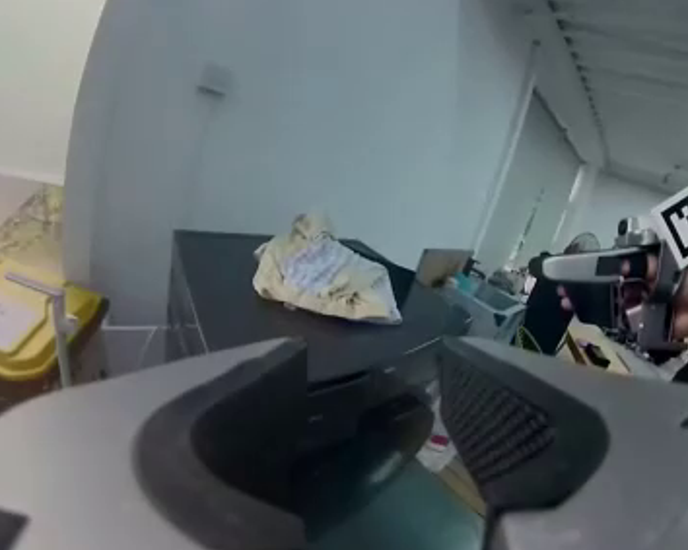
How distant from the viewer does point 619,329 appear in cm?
25.1

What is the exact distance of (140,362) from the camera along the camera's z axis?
0.84 m

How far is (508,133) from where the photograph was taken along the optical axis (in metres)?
1.81

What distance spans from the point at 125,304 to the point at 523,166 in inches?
131.67

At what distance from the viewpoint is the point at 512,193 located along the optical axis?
2.67 m

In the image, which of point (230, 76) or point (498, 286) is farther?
point (498, 286)

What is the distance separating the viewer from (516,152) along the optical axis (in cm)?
232.8

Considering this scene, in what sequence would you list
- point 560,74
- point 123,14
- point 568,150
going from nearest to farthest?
point 123,14
point 560,74
point 568,150

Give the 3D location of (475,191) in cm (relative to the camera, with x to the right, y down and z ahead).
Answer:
(92.4, -56.1, 186.9)

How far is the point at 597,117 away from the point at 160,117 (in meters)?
4.77

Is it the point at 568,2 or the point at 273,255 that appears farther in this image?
the point at 568,2

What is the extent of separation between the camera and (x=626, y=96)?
1864 millimetres

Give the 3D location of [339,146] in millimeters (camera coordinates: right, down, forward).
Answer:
(-25, -499, 1069)

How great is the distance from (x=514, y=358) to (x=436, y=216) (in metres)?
1.74

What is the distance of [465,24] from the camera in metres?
1.07

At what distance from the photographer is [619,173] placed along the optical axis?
3.95 meters

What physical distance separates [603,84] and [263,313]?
3.69 meters

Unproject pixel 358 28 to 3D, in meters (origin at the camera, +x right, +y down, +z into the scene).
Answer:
(0.039, -0.902, 0.832)

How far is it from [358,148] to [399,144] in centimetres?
24.2

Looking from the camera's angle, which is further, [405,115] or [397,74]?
[405,115]

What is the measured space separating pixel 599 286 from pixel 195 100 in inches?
39.36

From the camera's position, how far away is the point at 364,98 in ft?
3.33

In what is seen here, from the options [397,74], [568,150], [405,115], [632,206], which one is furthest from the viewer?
[632,206]
